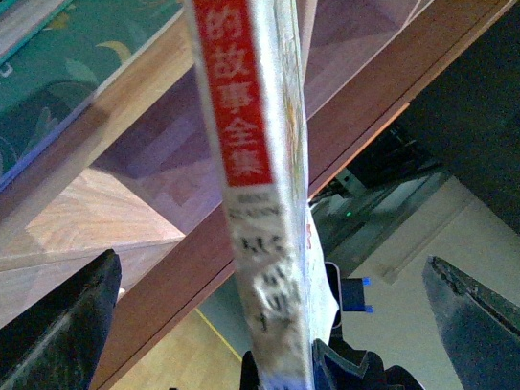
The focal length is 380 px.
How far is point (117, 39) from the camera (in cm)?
23.1
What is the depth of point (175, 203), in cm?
83.1
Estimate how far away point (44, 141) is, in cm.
23.0
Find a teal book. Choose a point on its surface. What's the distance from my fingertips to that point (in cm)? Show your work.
Where the fingertips would meet: at (270, 266), depth ~ 10.2 cm
Teal book: at (12, 116), depth ~ 23.0 cm
Forward = object depth - fingertip depth = 23.0 - 10.2 = 12.8 cm
Right of the fingertips ~ -14.5 cm
Down from the fingertips ~ -6.4 cm
Distance = sqrt(forward**2 + right**2 + down**2) = sqrt(12.8**2 + (-14.5)**2 + (-6.4)**2) = 20.4 cm
